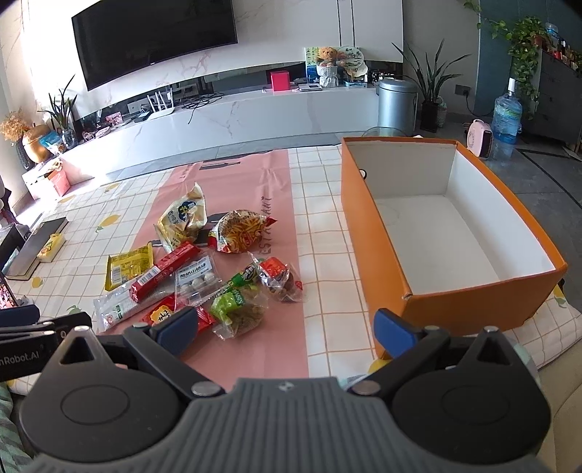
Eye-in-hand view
- farthest of point <118, 250> and the orange box at <367, 233>: Point <118, 250>.
- sensor-to-point <229, 167> distance: 60.4 centimeters.
- farther item, point <418, 185> vs point <197, 258>: Point <418, 185>.
- point <360, 35> depth from viewpoint: 146.6 centimeters.
- point <254, 61> depth estimate: 158.3 centimeters.
- point <287, 56> distance from lens: 157.5 centimeters.
- distance between point <197, 258> and the orange box at <367, 233>: 23.5 centimeters.
